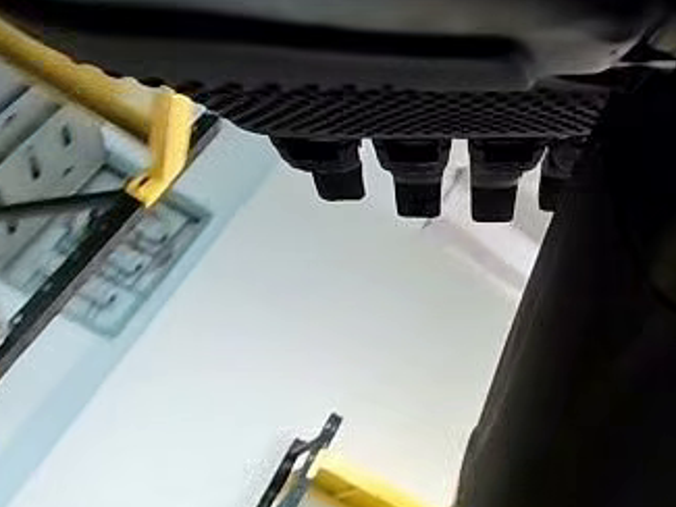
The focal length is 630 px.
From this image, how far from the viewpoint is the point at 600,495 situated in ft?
0.23

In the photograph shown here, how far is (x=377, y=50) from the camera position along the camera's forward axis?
6.7 centimetres

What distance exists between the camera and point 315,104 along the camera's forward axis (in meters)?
0.09

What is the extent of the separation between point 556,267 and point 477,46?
0.03 meters

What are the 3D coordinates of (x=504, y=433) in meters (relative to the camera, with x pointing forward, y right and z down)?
(0.084, 0.023, 0.025)

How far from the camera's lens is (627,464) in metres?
0.07

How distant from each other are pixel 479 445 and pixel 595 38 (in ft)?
0.21

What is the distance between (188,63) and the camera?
0.246 ft

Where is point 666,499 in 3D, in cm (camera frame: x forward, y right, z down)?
(6.8, 3.8, 2.9)

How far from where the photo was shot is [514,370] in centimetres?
8.3

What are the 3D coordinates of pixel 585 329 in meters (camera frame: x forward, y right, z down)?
(0.069, 0.028, 0.009)

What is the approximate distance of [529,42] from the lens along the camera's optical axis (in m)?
0.06

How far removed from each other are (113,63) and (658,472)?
0.253 feet

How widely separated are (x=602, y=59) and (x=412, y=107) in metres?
0.03

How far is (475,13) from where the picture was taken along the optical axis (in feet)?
0.20

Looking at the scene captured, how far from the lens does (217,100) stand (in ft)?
0.29
